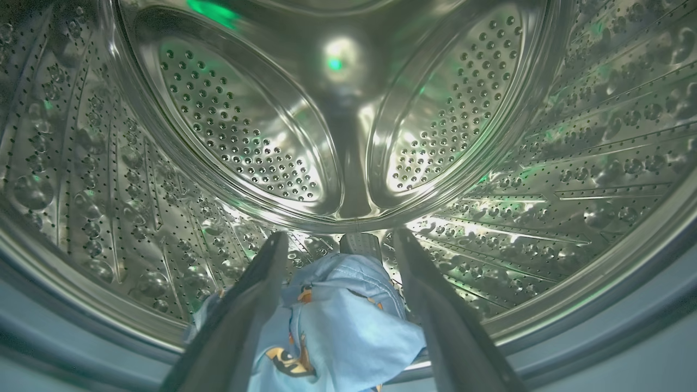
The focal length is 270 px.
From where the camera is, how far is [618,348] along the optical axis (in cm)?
12.4

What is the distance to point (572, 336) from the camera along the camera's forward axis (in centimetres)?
14.3
